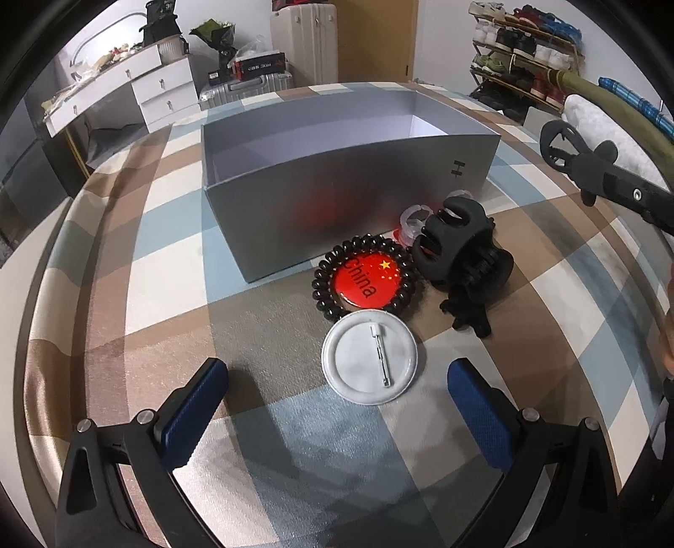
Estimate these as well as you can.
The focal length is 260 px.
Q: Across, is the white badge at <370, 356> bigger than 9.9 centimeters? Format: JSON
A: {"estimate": false}
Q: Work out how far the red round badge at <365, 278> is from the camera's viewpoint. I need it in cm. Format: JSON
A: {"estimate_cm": 13.2}
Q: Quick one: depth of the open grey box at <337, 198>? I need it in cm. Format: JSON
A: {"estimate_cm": 12.1}
